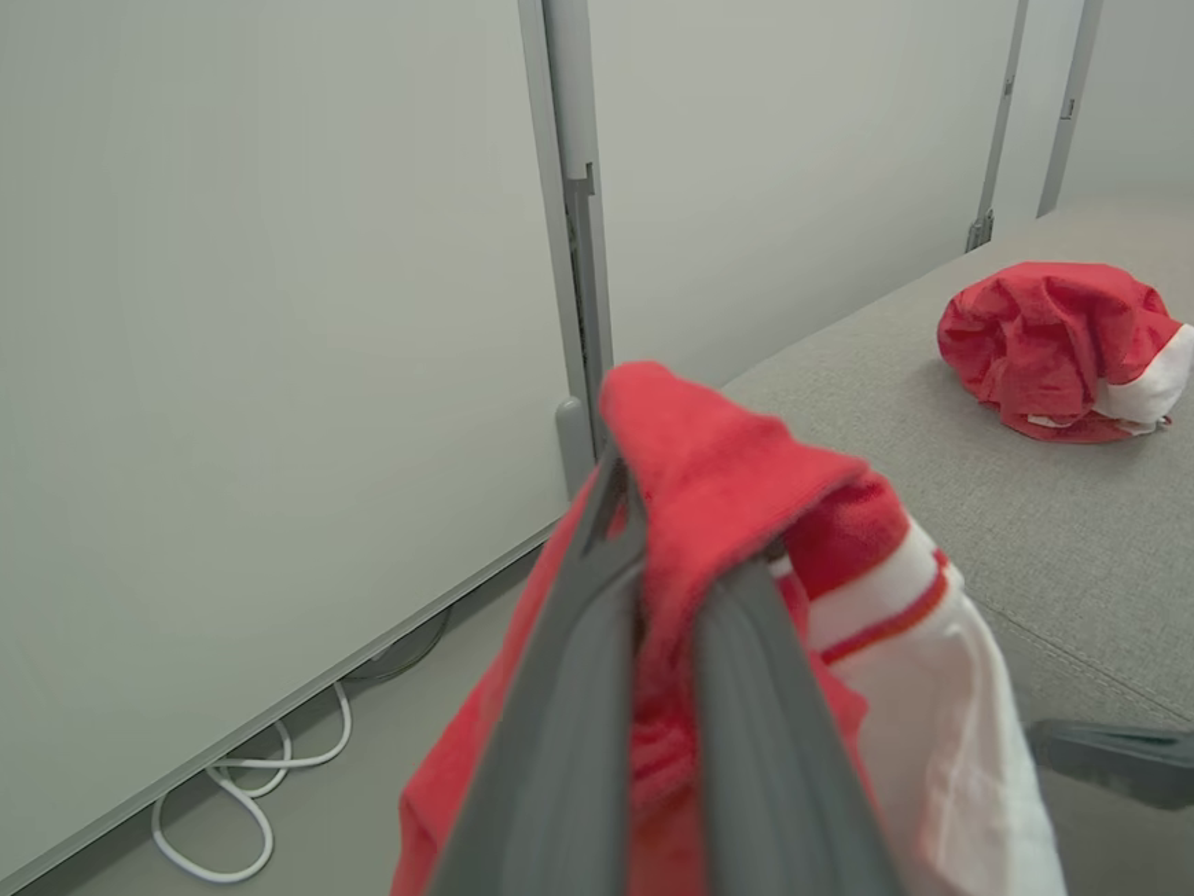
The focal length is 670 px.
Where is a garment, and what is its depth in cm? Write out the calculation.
Position in the image: (1072, 353)
Opposite edges: (979, 282), (1166, 420)
Apparent size = √((1166 - 979)² + (420 - 282)²) = 232 px
True size ≈ 14.2 cm
Depth = focal length · true size / apparent size = 670 · 14.2 / 232 = 41.0 cm
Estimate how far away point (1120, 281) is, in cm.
41.3
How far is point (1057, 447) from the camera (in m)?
0.457
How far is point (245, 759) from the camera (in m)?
0.663
